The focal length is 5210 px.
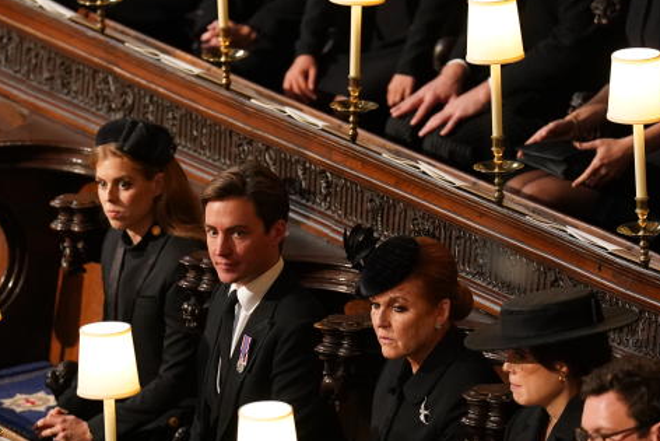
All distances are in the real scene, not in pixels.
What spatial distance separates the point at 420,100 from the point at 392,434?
327cm

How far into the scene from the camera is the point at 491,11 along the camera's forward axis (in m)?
12.9

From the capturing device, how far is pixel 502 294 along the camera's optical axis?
13.0 m

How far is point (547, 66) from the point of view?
1499cm

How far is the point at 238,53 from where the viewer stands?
1488 cm

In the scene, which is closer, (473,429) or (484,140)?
(473,429)

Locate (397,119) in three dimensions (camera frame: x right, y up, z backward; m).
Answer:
(0.20, 0.30, -15.43)

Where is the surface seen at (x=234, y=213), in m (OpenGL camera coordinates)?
(-0.24, 0.02, -12.88)

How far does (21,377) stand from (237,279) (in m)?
2.66

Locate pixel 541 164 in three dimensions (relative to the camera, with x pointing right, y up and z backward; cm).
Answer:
(56, 15, -1379)

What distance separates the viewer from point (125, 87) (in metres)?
15.5

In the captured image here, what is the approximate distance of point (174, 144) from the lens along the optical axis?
13.9 meters

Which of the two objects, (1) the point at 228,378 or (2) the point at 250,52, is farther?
(2) the point at 250,52

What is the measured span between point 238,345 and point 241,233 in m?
0.34

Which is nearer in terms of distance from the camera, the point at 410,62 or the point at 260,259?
the point at 260,259

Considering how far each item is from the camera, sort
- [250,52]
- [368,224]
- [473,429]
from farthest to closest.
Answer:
[250,52], [368,224], [473,429]

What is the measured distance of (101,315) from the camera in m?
15.5

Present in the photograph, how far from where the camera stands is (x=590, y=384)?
34.2ft

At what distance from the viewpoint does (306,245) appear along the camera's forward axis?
45.9 ft

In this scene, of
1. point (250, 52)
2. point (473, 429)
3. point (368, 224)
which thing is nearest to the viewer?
point (473, 429)

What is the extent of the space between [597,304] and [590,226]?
73.9 inches

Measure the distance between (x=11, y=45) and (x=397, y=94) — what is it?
137 centimetres

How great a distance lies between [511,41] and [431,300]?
44.8 inches
